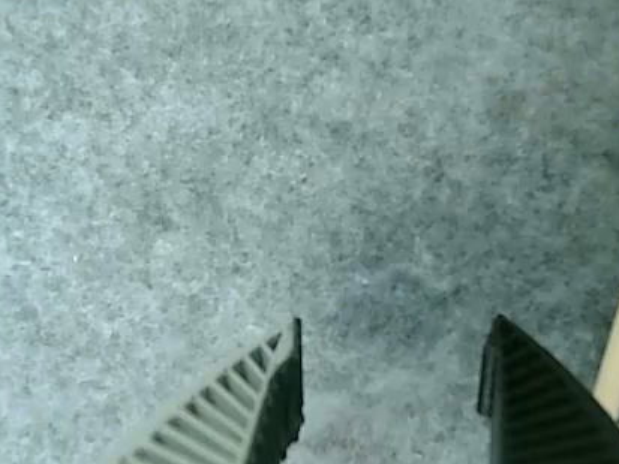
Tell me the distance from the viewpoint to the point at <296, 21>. 12 cm
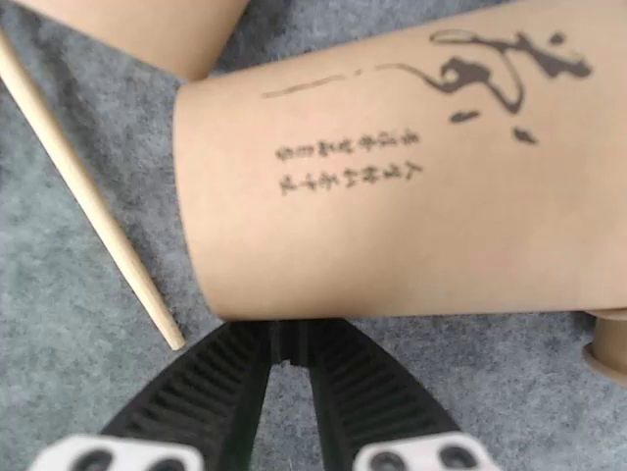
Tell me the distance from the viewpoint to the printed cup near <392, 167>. 8 cm
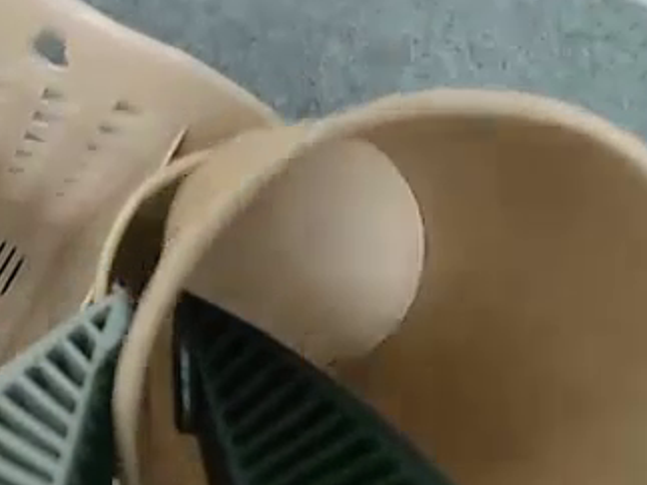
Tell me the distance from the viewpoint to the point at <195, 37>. 35 cm
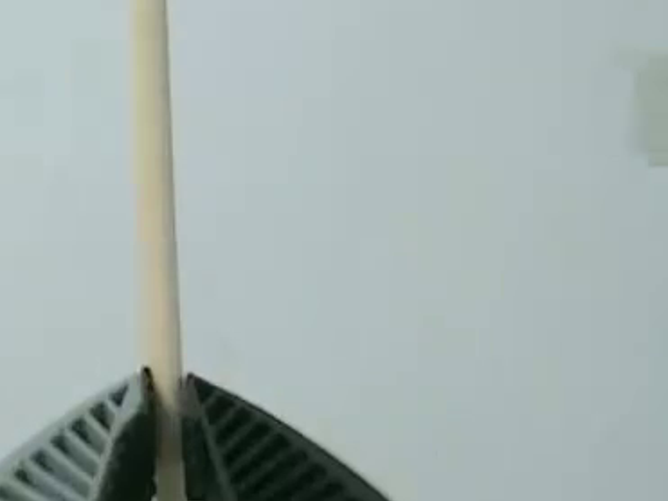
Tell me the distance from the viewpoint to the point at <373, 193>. 44 cm
